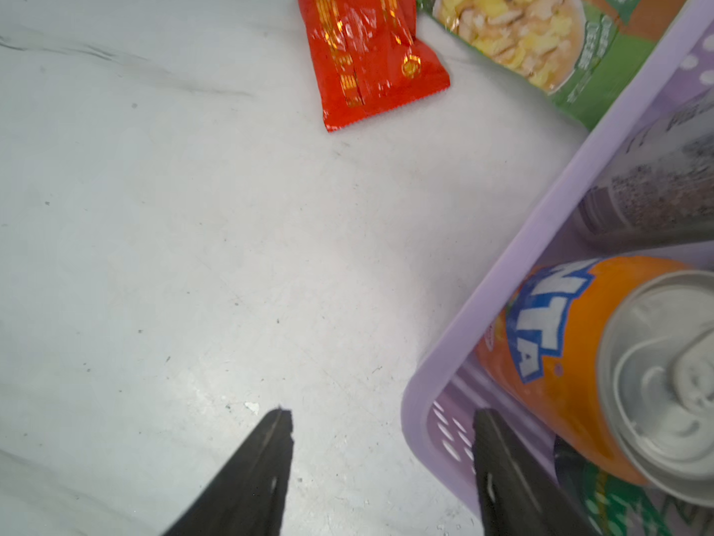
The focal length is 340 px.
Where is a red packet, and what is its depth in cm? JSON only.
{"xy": [377, 69], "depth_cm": 20.8}
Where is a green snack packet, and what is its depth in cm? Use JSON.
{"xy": [567, 7], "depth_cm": 20.4}
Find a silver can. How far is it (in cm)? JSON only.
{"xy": [703, 370], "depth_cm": 8.6}
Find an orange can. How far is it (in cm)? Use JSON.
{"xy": [537, 351], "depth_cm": 10.6}
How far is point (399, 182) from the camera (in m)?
0.21
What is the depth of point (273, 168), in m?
0.22
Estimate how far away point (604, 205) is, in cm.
17.3
